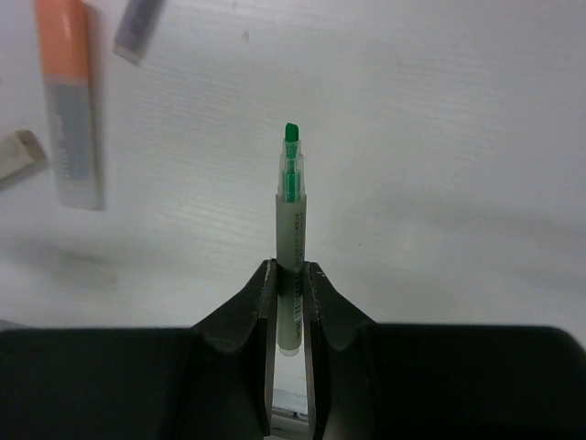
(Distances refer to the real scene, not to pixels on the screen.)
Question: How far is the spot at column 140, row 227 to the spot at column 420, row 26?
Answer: roughly 19.7cm

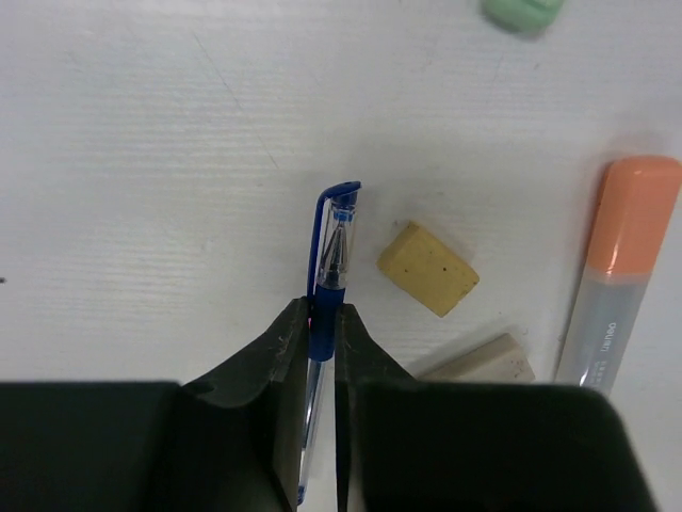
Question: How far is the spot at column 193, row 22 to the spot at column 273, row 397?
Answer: roughly 11.6cm

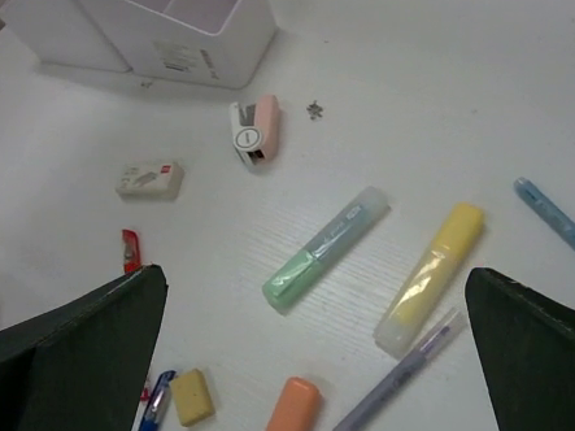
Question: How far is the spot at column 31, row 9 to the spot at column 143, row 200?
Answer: roughly 23.6cm

